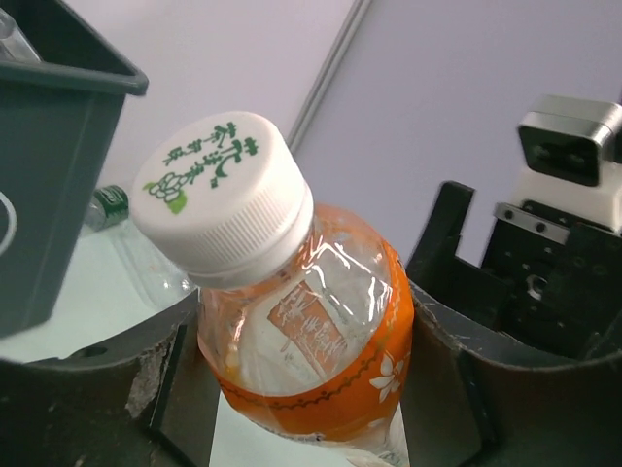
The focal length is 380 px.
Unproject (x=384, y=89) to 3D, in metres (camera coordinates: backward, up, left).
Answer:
(-0.840, 0.327, -0.155)

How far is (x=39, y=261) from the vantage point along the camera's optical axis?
38.6cm

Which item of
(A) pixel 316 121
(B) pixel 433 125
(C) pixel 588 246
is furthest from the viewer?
(A) pixel 316 121

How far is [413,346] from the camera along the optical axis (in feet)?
0.348

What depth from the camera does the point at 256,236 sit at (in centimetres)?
7.3

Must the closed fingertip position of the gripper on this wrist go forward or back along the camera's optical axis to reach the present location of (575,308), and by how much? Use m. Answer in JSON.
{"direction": "forward", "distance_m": 0.053}

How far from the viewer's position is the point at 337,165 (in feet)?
3.089

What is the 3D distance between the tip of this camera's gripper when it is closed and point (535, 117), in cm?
15.7

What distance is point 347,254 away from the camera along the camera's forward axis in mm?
95

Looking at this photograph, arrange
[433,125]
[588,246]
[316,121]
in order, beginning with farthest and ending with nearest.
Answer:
1. [316,121]
2. [433,125]
3. [588,246]

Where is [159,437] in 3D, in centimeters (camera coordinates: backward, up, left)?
(-7.8, -4.1, 3.2)

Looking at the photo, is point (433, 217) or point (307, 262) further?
point (433, 217)

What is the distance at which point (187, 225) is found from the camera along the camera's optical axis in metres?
0.070

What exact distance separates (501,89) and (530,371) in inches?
31.11

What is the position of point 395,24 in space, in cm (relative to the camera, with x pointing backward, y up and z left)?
(-80.2, 45.1, -17.2)

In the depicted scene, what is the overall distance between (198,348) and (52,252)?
1.239ft

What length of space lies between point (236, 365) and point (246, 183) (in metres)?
0.046

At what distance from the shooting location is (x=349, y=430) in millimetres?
98

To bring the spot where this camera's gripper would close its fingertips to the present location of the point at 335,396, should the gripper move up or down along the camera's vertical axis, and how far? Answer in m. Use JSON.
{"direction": "down", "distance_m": 0.020}

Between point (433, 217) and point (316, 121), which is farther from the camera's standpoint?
point (316, 121)

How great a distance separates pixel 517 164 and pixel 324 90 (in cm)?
46.9

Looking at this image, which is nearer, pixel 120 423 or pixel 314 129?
pixel 120 423

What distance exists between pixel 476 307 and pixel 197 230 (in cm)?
22.9

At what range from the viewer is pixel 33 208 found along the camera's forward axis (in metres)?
0.338

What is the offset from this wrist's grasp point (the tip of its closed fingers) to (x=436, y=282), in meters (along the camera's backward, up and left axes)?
(-0.112, -0.014, -0.086)

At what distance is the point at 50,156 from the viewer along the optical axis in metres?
0.314

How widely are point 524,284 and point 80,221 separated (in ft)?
1.346
